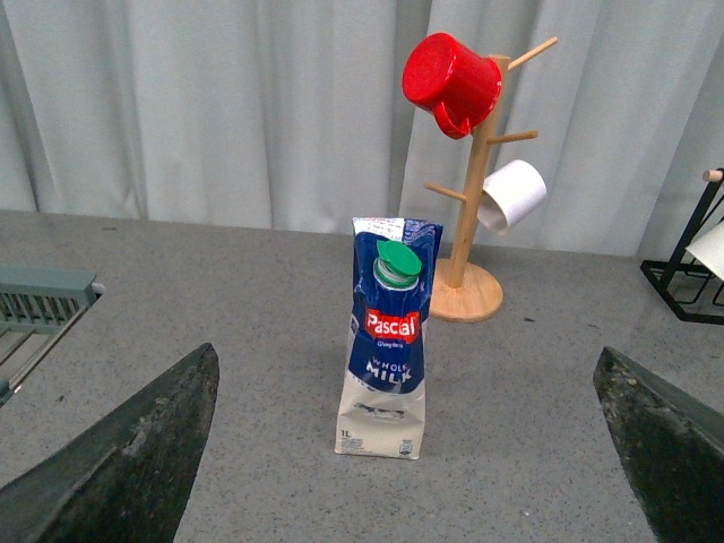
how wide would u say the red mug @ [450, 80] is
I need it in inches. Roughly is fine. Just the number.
4

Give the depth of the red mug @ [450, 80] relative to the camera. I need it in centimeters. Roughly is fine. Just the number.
39

